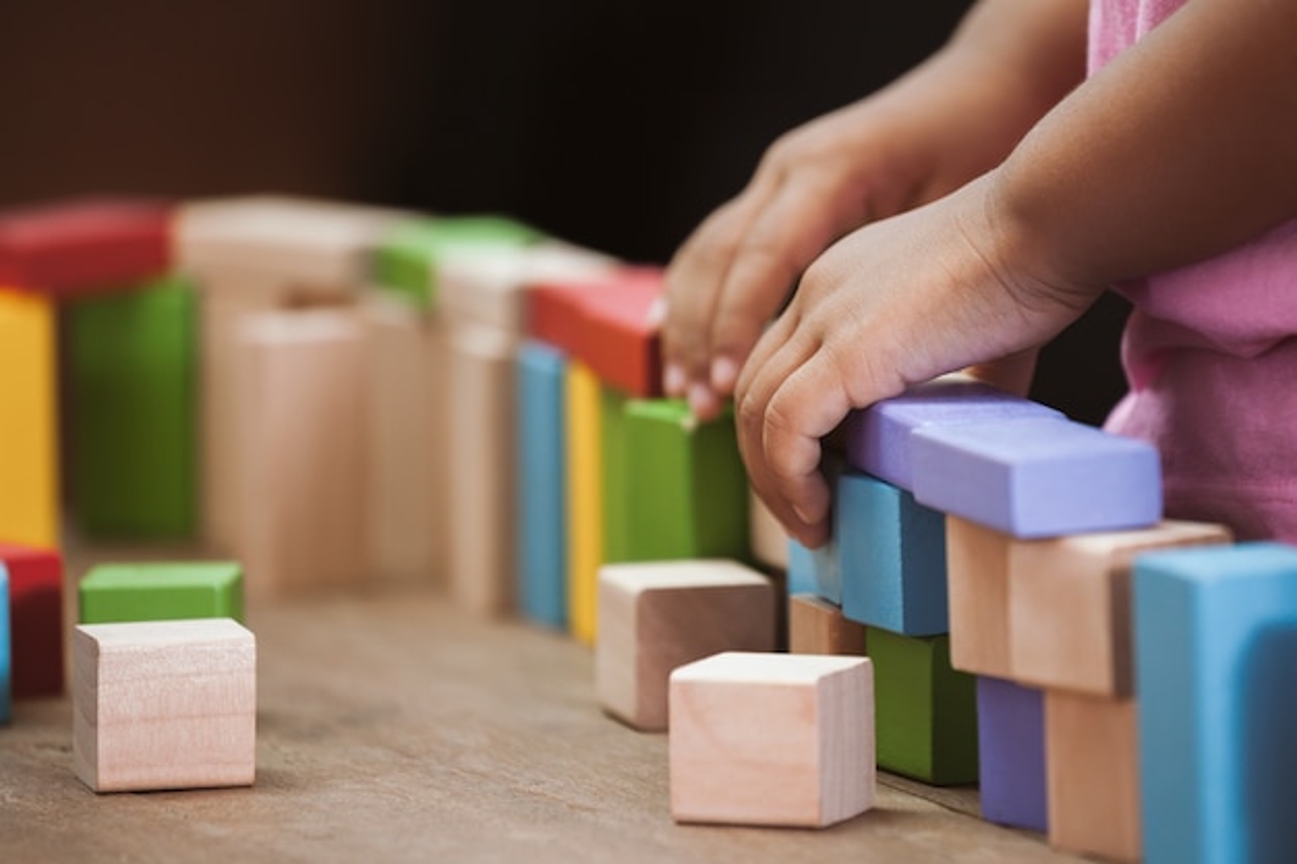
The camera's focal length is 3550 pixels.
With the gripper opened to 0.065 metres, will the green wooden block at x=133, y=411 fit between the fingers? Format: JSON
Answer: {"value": true}
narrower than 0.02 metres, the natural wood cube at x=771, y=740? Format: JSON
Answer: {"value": false}
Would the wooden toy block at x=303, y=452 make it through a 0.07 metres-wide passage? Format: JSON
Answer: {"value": true}
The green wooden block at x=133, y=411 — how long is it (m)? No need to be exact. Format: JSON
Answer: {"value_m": 0.06}
